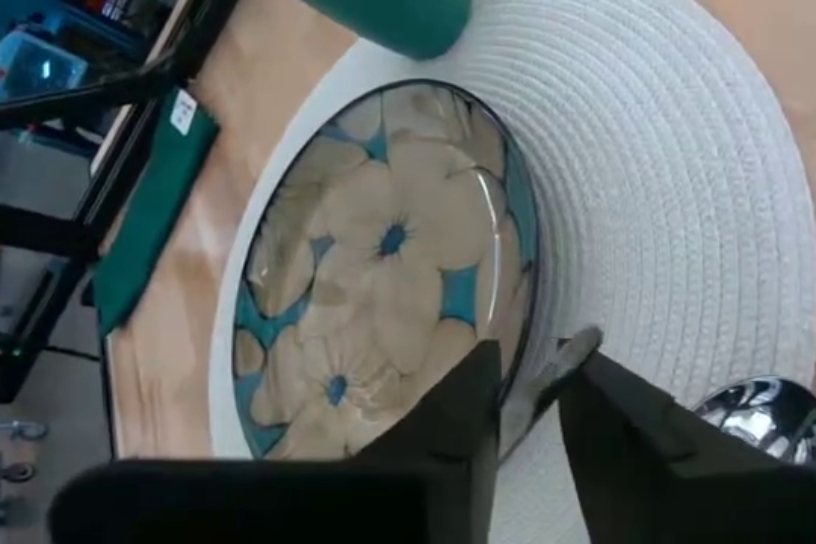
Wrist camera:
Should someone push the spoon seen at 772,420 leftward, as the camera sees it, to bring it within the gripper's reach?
yes
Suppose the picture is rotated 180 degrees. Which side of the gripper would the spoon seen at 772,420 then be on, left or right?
left
